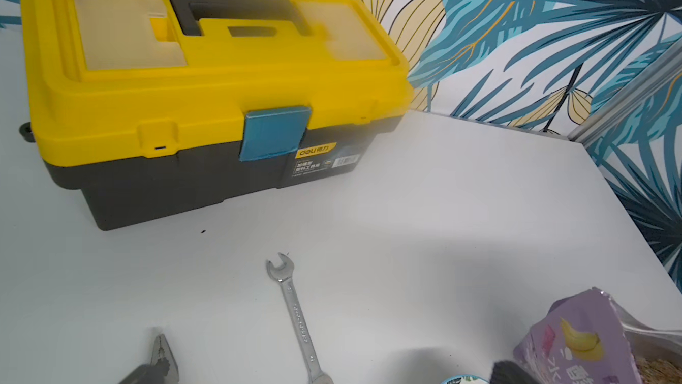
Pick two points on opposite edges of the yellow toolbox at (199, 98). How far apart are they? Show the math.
Actual size ≈ 34.3 cm
Edges: (29, 100), (411, 97)
Apparent size = √((411 − 29)² + (100 − 97)²) = 382 px
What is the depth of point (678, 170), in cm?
66.5
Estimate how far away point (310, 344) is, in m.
0.357
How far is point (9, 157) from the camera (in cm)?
36.6
